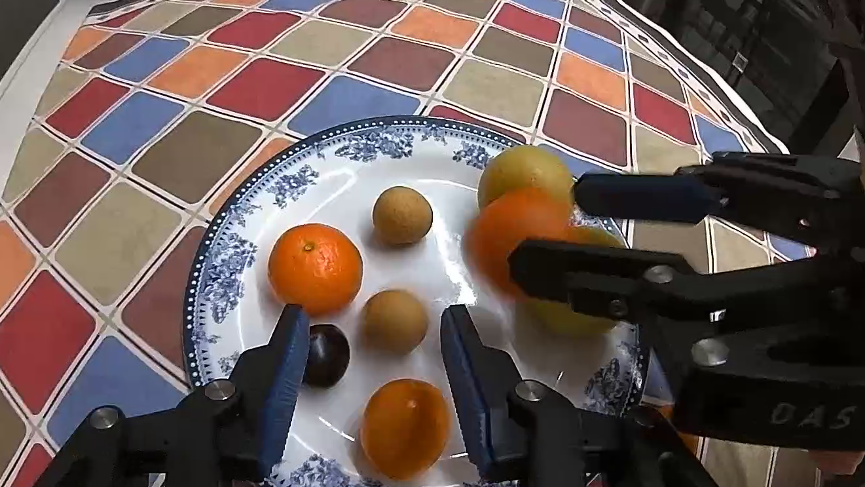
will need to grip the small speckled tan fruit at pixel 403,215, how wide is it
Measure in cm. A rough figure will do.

3

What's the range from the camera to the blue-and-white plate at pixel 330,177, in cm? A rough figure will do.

21

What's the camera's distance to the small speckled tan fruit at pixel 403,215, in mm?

182

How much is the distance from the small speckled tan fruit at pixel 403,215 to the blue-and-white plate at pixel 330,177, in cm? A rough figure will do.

5

